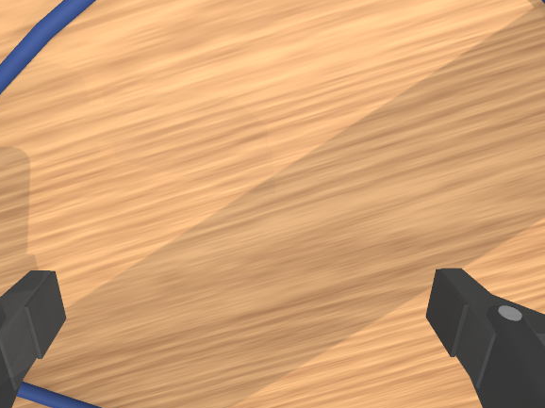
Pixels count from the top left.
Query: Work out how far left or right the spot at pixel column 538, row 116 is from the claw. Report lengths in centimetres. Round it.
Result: right 12 centimetres
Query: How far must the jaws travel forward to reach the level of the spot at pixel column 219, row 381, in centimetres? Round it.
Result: 4 centimetres
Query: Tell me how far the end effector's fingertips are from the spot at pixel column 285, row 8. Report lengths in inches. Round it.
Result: 4 inches
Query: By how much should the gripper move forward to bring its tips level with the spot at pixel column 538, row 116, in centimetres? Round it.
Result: 6 centimetres
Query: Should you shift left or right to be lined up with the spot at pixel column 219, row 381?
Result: left
